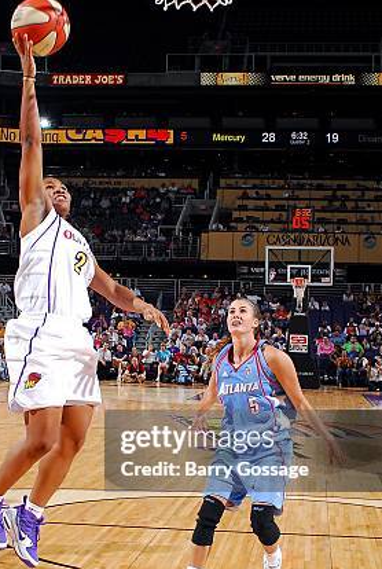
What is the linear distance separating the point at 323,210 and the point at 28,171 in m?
25.7

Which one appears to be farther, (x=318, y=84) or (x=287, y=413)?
(x=318, y=84)

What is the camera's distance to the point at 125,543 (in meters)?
5.81

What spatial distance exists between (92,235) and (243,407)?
24.8 m

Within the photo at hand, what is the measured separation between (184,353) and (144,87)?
12.4 meters

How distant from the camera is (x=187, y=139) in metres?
31.5

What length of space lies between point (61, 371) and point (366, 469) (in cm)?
609

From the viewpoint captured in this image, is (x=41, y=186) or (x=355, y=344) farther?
(x=355, y=344)

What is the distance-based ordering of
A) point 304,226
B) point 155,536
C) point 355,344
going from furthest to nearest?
1. point 304,226
2. point 355,344
3. point 155,536

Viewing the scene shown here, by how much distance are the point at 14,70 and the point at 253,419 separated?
28.7 metres

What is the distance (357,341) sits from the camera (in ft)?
72.9

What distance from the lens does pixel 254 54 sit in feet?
99.7

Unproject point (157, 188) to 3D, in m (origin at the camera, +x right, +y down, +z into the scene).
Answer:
(-1.33, -3.77, 33.20)

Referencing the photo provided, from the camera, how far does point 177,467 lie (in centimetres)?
961

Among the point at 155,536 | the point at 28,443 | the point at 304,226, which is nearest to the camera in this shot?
the point at 28,443

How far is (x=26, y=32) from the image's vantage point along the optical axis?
4353 mm

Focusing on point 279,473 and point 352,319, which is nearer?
point 279,473

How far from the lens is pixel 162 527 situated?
6340mm

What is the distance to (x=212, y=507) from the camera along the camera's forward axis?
14.8ft

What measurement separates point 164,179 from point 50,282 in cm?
2985

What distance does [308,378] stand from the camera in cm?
2020

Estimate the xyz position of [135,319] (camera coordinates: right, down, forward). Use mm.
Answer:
(-1660, 1046, 24896)

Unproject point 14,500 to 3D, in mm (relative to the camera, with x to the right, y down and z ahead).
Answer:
(-1510, 1851, 7066)
